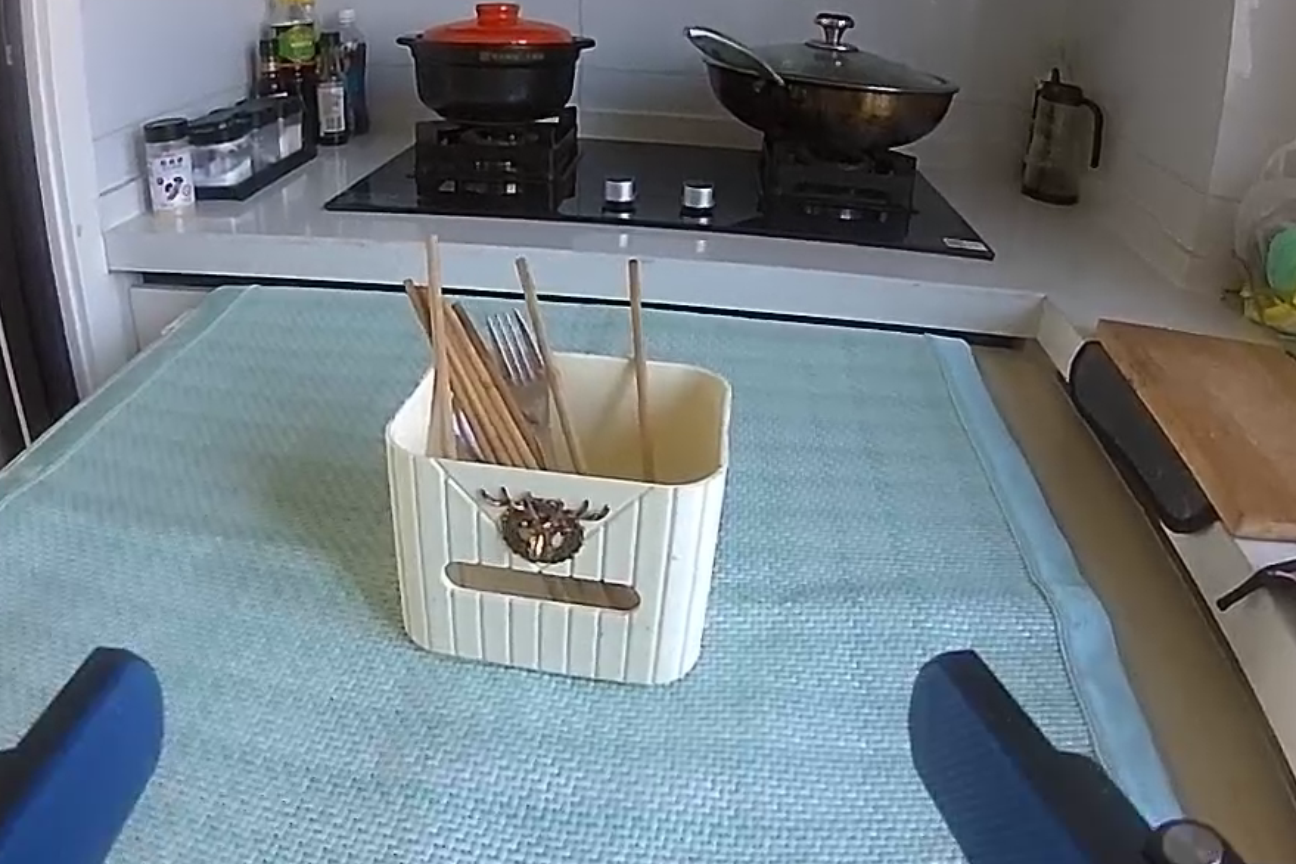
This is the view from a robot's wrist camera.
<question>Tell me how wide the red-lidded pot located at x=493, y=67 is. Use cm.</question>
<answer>20.1 centimeters wide.</answer>
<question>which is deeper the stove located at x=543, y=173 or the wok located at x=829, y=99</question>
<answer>The farther one is the stove.</answer>
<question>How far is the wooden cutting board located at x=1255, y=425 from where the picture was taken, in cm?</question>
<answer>Around 51.4 centimeters.</answer>
